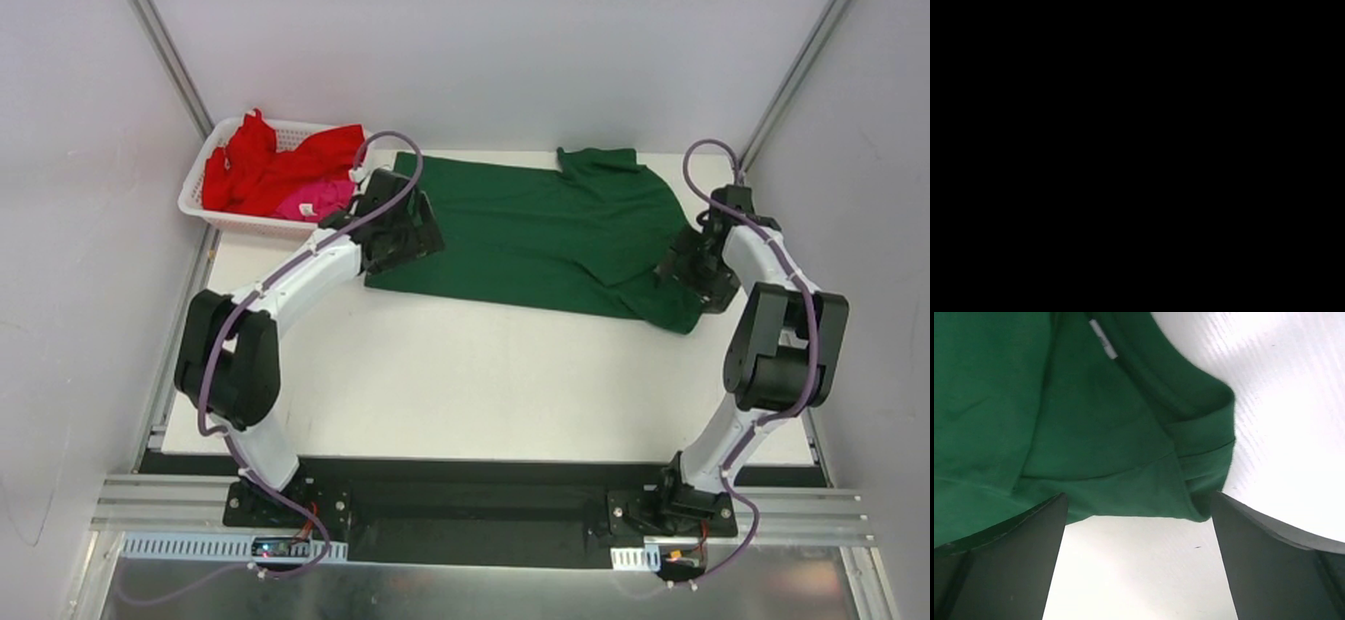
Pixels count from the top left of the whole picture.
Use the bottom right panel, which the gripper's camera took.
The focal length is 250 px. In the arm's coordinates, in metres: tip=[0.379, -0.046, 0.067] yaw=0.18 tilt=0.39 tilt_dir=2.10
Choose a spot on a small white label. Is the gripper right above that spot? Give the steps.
Small white label: at (1102, 341)
Going straight down, the gripper lands at: (1147, 462)
Gap right in the picture ≈ -0.028 m
Gap up in the picture ≈ 0.083 m
Picture right, in the arm's axes = (cos(yaw), sin(yaw)) = (cos(0.18), sin(0.18)) = (0.984, 0.179)
Picture up, in the arm's axes = (-sin(yaw), cos(yaw)) = (-0.179, 0.984)
Move = gap right × picture right + gap up × picture up = -0.028 × (0.984, 0.179) + 0.083 × (-0.179, 0.984) = (-0.042, 0.077) m
Target = tip + move = (0.379, -0.046) + (-0.042, 0.077) = (0.337, 0.031) m
Distance to move = √((-0.042)² + 0.077²) = 0.088 m
Lined up (within 0.02 m)? 0.088 ≥ 0.02, so no
